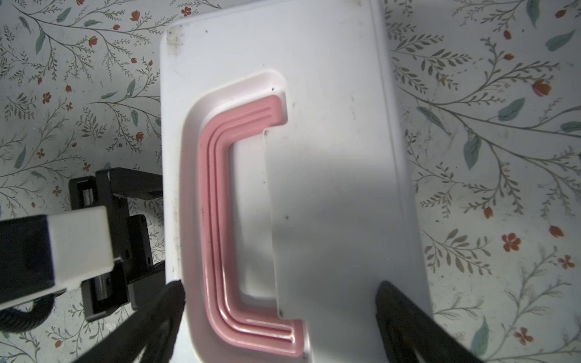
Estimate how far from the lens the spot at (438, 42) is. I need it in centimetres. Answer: 22.6 cm
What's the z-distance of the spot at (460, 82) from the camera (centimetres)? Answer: 21.8 cm
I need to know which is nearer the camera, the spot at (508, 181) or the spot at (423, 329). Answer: the spot at (423, 329)
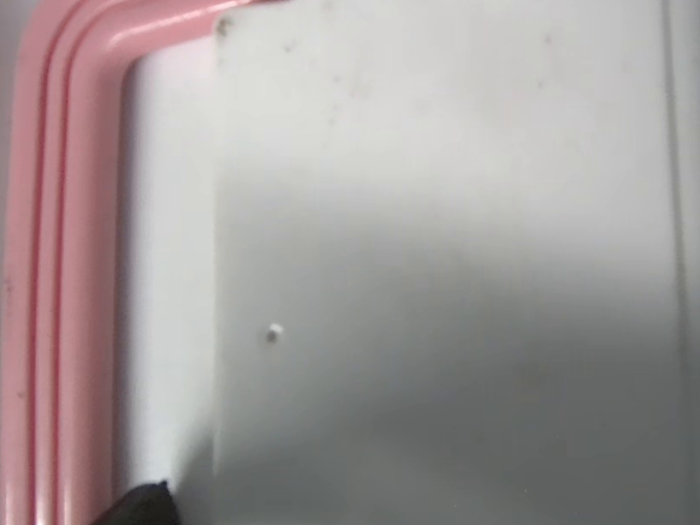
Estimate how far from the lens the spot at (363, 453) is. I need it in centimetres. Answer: 8.1 cm
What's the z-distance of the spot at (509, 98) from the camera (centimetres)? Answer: 7.2 cm
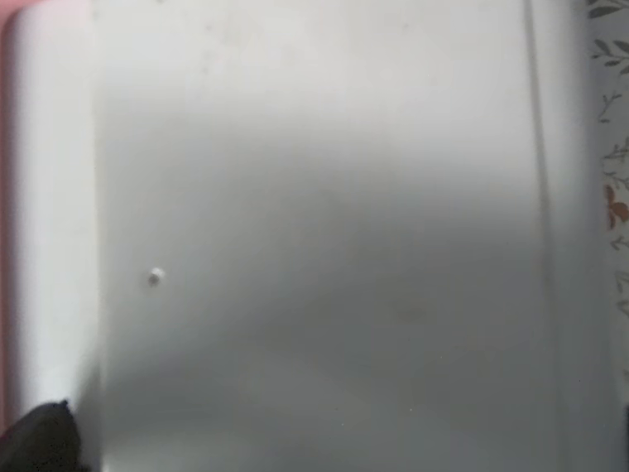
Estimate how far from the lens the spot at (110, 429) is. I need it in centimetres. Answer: 8.8 cm
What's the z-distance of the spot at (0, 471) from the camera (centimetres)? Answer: 8.4 cm
